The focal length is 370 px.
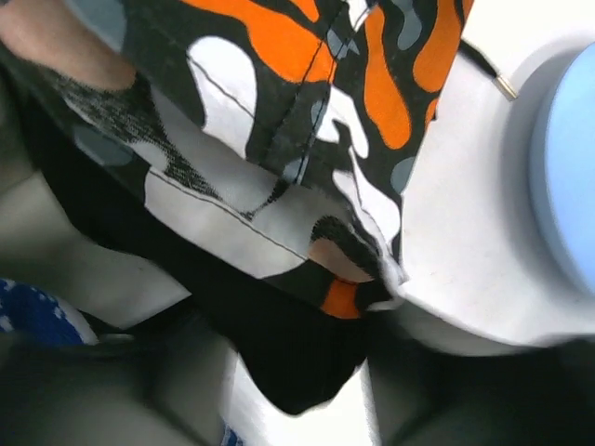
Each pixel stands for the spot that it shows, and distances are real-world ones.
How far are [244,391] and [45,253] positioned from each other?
11.1cm

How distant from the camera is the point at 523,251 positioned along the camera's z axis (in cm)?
24.0

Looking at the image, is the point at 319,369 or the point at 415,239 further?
the point at 415,239

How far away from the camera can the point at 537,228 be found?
9.64 inches

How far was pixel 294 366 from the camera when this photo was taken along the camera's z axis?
0.111 m

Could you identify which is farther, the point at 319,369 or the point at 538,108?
the point at 538,108

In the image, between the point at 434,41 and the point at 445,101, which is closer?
the point at 434,41

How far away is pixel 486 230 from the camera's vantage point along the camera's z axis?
232 millimetres

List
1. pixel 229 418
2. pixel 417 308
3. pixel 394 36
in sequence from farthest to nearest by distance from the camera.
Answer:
pixel 229 418, pixel 394 36, pixel 417 308

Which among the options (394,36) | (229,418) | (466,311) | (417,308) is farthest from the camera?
(466,311)

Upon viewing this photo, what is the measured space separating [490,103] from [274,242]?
0.215 m

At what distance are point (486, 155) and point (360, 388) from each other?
165 mm

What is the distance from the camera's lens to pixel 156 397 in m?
0.062

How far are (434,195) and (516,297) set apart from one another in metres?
0.090

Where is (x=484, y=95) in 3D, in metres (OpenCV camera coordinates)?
(0.121, -0.087, 0.236)

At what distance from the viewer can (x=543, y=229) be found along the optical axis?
23.3cm

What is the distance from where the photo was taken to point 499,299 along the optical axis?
233mm

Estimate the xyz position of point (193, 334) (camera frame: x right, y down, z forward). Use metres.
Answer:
(-0.024, 0.024, 0.082)

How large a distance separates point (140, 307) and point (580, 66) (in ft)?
1.034

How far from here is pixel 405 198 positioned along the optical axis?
0.702 ft

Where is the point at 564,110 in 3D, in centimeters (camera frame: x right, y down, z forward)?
(18.5, -8.3, 25.2)

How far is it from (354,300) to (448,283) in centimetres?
14.0

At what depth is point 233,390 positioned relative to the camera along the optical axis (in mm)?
180
